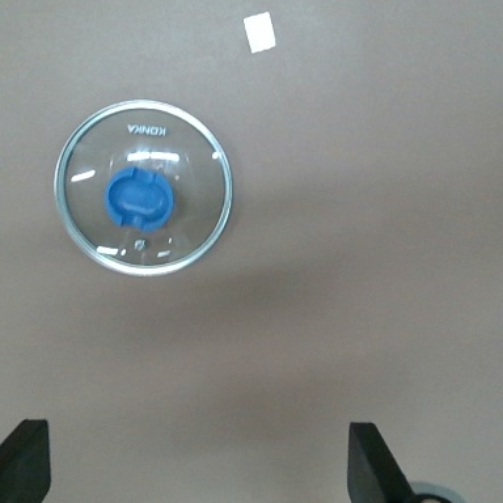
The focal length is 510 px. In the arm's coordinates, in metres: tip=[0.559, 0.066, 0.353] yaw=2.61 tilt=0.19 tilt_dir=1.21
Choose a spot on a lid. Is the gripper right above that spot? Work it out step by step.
Lid: at (143, 178)
Going straight down, the gripper lands at: (210, 205)
Offset right in the image ≈ -0.059 m
Offset up in the image ≈ 0.036 m
Image right, in the arm's axes = (cos(yaw), sin(yaw)) = (cos(2.61), sin(2.61)) = (-0.862, 0.507)
Image up, in the arm's axes = (-sin(yaw), cos(yaw)) = (-0.507, -0.862)
Move = offset right × image right + offset up × image up = -0.059 × (-0.862, 0.507) + 0.036 × (-0.507, -0.862) = (0.033, -0.061) m
Goal = tip + move = (0.559, 0.066) + (0.033, -0.061) = (0.592, 0.005) m
Length of the move = √(0.033² + (-0.061)²) = 0.069 m
Lined up (within 0.02 m)? 0.069 ≥ 0.02, so no
